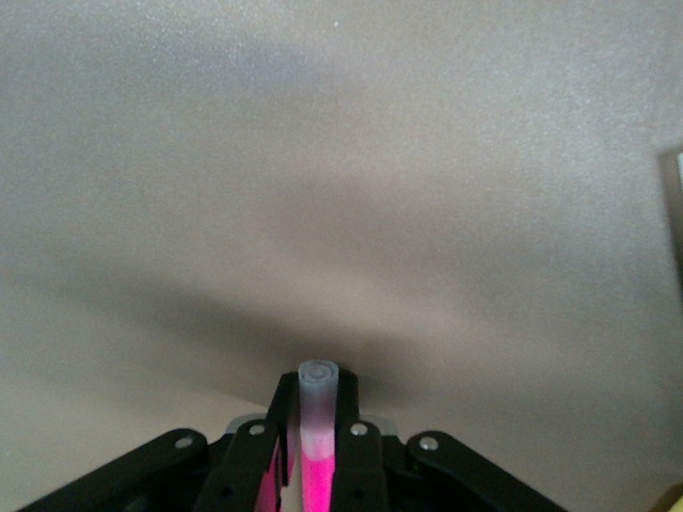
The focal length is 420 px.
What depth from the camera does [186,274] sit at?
5.79 inches

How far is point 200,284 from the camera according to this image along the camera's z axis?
14.8 cm

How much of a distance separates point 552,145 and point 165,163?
120mm

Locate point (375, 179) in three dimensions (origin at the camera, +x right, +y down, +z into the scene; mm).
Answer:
(9, -25, 129)

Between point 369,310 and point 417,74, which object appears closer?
point 417,74

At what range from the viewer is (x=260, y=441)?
0.113 m

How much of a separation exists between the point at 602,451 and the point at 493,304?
75 mm

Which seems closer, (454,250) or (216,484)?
(216,484)

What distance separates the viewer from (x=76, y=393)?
0.170m

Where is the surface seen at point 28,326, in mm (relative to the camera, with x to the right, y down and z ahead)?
(-125, 26, 162)

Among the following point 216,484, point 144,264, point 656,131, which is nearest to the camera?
point 216,484

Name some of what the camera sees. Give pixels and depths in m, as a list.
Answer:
- slim magenta-pink felt-tip marker (317,453): 0.153 m

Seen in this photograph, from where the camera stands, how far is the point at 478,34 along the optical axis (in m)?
0.113

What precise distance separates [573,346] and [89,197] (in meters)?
0.174

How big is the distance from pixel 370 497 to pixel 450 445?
1.33 inches

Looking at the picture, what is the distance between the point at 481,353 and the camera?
0.146 m

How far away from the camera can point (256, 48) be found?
120 mm

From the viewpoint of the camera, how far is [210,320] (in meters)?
0.153
